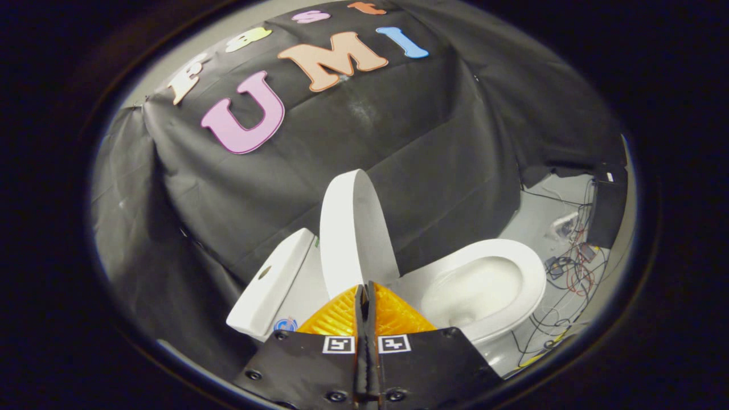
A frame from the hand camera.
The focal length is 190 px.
Along the camera's viewing axis, the spot at pixel (305, 332) is 7.2 cm out.
The estimated depth of the spot at pixel (404, 97) from the camera is 57.7 cm.
From where the picture was taken, the spot at pixel (216, 199) is about 50.4 cm away.
Of the spot at pixel (372, 121) and the spot at pixel (512, 234), the camera is farther from the spot at pixel (512, 234).
The image puts the spot at pixel (232, 171) at a depth of 50.1 cm.
The spot at pixel (230, 127) has a depth from the camera of 44.3 cm.
